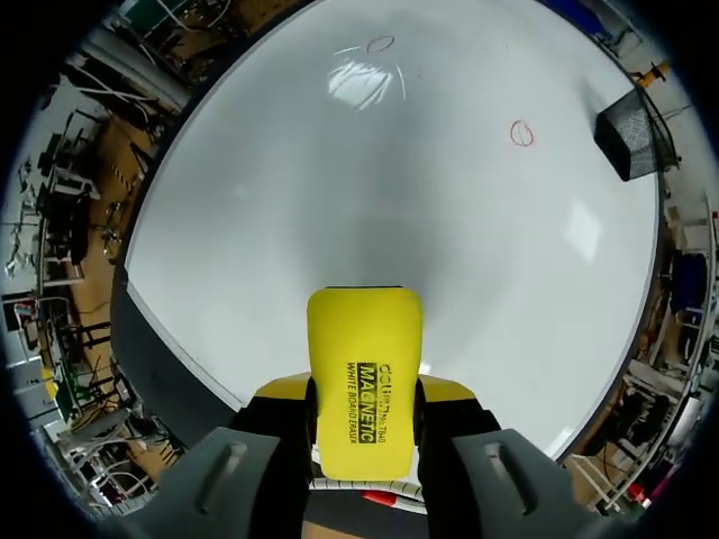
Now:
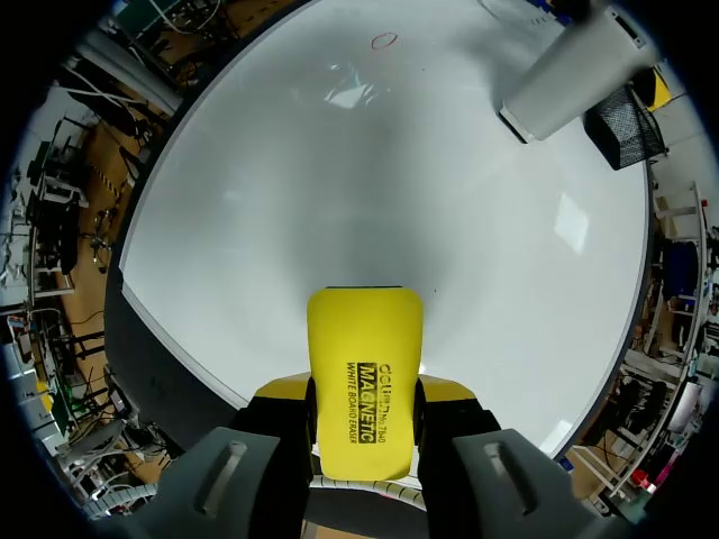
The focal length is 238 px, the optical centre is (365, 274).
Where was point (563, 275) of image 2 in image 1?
[570, 281]
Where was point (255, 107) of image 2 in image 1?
[264, 104]
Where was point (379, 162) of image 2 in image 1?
[387, 161]
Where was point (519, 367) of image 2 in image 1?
[522, 373]
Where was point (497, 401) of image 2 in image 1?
[498, 406]
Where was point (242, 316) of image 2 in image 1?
[245, 312]
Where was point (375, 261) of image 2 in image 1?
[381, 261]
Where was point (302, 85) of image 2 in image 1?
[311, 83]
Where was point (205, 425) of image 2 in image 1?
[205, 421]
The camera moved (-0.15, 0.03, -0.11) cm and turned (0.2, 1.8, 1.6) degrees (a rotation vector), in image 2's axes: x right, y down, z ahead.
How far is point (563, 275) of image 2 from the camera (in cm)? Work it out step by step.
Match in image 1: (570, 281)
Lens distortion: too large to triangulate
Estimated depth ≈ 15.4 cm
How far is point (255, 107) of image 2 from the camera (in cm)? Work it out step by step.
Match in image 1: (264, 104)
Lens distortion: too large to triangulate
Estimated depth ≈ 15.8 cm
